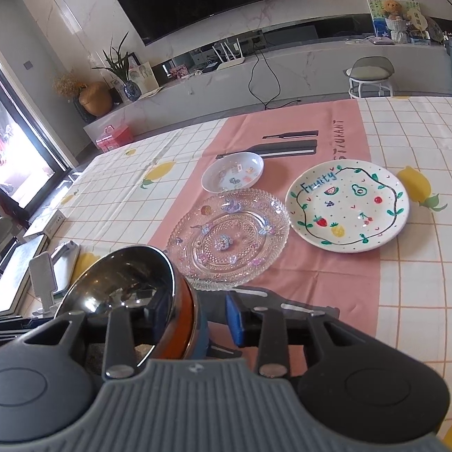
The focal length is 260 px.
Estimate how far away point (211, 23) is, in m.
1.375
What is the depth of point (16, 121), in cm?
199.1
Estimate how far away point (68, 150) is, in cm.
236.6
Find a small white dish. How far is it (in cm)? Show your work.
Position in the image: (233, 172)
Opposite edges: (201, 178), (264, 166)
Size in the image = √((264 - 201)² + (178 - 166)²) = 64 px
Physical size ≈ 9.5 cm
Depth = focal length · physical size / size in the image = 260 · 9.5 / 64 = 38.6 cm
